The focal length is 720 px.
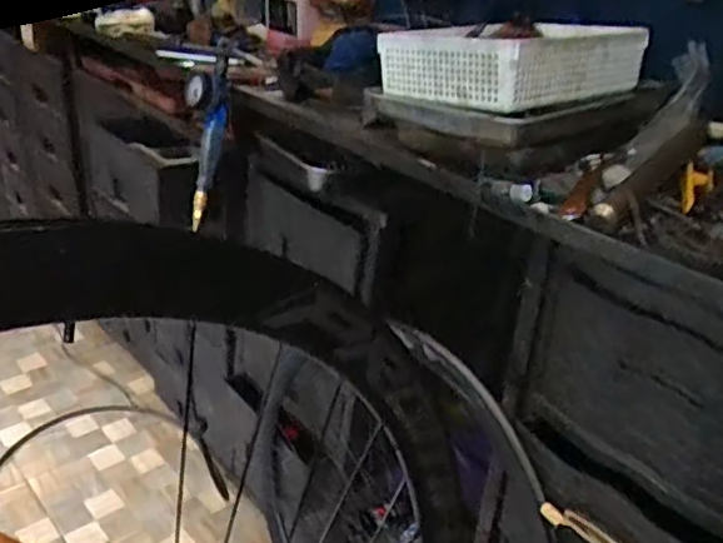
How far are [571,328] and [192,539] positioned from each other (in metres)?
0.979

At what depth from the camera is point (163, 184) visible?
125.9cm

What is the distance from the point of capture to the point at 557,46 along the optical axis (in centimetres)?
91.4

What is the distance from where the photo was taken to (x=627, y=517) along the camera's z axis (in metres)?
0.806

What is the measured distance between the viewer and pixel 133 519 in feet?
4.939

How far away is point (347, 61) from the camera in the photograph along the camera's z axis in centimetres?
118.4

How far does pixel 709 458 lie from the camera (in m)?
0.761

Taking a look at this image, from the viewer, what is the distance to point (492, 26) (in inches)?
40.93

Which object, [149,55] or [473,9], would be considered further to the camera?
[149,55]

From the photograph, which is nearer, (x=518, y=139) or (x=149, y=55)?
(x=518, y=139)

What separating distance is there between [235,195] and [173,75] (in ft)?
1.138

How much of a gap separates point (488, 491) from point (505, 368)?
0.168 m

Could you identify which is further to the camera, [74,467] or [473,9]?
[74,467]

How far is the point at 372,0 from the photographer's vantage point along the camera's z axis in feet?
4.716

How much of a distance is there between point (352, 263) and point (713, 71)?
588 millimetres

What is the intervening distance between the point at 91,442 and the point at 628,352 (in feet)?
4.286

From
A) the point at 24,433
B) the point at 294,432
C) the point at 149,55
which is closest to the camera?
the point at 294,432

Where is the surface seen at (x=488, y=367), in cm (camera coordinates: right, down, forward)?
(17.6, 13.3, 99.3)

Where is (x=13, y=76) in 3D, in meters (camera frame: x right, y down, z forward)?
(-1.034, -0.577, 2.128)

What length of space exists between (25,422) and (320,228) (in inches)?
40.11

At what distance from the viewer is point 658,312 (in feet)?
2.486

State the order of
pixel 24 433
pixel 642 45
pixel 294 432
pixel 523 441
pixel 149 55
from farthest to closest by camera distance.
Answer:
pixel 24 433 > pixel 149 55 > pixel 294 432 > pixel 642 45 > pixel 523 441

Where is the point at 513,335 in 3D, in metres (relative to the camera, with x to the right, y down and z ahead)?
(0.199, 0.084, 0.937)
